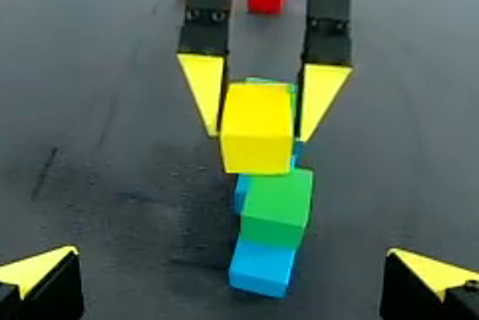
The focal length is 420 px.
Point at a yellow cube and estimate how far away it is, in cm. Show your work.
Location: (257, 128)
Edge pixels: (254, 174), (258, 84)
Apparent size = sqrt((258 - 254)**2 + (174 - 84)**2) = 90 px
Physical size ~ 4.2 cm
Depth = focal length * physical size / apparent size = 420 * 4.2 / 90 = 19.6 cm
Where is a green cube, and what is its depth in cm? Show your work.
Location: (279, 201)
Edge pixels: (246, 201), (308, 210)
Apparent size = sqrt((308 - 246)**2 + (210 - 201)**2) = 63 px
Physical size ~ 3.0 cm
Depth = focal length * physical size / apparent size = 420 * 3.0 / 63 = 20.0 cm
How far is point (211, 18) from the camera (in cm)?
19.2
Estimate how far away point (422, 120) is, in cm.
29.2
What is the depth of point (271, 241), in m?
0.200
